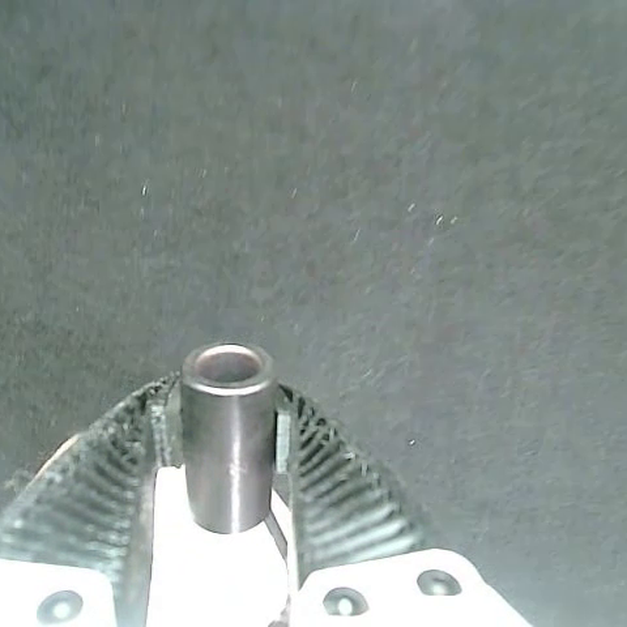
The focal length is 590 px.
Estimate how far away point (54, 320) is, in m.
0.229
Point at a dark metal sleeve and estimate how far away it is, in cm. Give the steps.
Location: (238, 434)
Edges: (229, 344), (229, 532)
Apparent span = 532 − 344 = 188 px
Real span ≈ 4.1 cm
Depth = focal length × real span ÷ apparent span = 590 × 4.1 ÷ 188 = 12.9 cm
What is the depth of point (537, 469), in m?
0.257
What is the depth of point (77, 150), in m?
0.211
